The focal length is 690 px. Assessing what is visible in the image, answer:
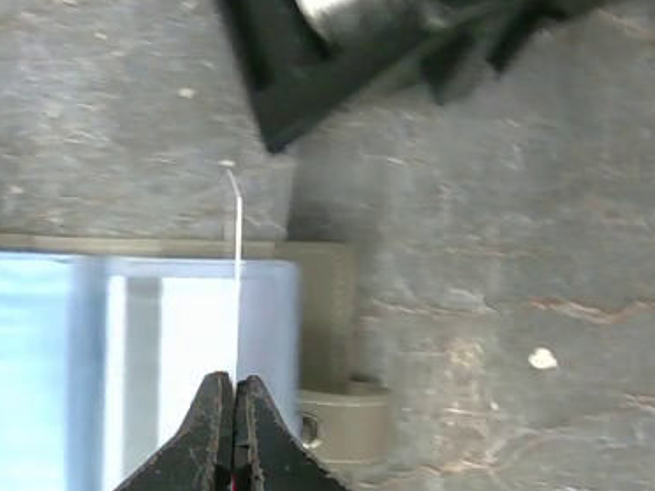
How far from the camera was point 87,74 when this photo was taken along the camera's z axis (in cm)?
22.1

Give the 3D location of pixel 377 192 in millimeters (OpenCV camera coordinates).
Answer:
(15, -16, 217)

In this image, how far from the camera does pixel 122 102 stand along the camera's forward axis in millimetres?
220

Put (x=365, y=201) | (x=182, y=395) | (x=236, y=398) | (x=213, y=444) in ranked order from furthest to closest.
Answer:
(x=365, y=201) → (x=182, y=395) → (x=236, y=398) → (x=213, y=444)

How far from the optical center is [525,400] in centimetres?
21.2

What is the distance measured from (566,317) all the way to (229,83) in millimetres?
125

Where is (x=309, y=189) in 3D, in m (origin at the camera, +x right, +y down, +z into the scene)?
(-0.006, -0.017, 0.217)

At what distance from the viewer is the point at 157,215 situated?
217 millimetres

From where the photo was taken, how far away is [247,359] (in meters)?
0.19

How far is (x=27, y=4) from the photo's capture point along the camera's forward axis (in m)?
0.22

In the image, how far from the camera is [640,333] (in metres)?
0.21

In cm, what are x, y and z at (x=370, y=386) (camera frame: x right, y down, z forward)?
(1.3, 4.3, 21.1)

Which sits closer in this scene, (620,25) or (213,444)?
(213,444)

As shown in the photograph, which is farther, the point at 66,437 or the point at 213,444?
the point at 66,437

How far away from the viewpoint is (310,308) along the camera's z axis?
0.21 m

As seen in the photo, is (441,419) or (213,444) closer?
(213,444)

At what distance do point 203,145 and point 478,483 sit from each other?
134 mm

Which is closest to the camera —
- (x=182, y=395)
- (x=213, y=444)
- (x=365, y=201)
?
(x=213, y=444)

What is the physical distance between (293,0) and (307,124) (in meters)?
0.03

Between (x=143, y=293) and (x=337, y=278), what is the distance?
5.9 centimetres

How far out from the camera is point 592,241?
0.21 m

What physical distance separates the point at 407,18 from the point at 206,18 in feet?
0.31

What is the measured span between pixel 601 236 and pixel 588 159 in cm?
2.3
